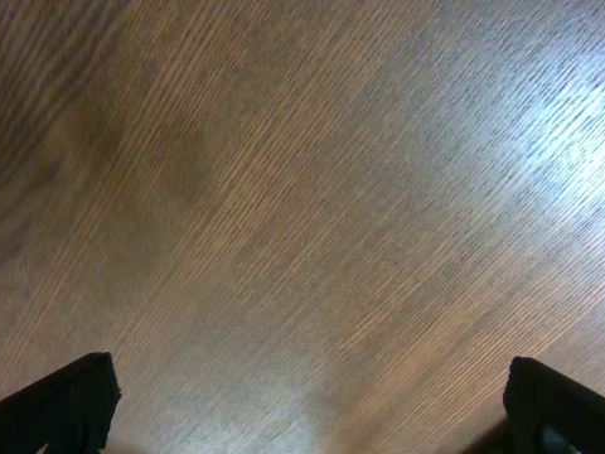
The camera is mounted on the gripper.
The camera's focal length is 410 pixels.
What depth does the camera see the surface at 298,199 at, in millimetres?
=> Estimated at 210 mm.
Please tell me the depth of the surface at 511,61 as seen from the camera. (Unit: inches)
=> Looks like 7.2 in.
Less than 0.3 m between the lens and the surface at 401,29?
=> yes
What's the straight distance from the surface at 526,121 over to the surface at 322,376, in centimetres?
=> I'd say 18.5 cm.
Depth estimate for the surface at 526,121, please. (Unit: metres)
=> Estimated at 0.193 m.
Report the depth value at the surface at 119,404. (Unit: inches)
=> 10.5 in, roughly.
